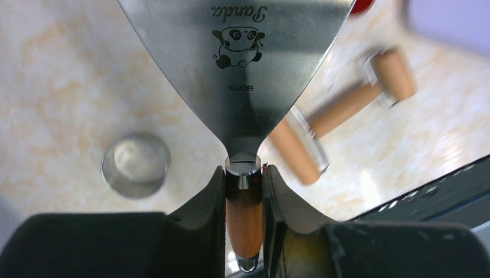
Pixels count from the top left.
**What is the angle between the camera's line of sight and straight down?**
20°

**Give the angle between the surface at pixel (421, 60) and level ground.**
0°

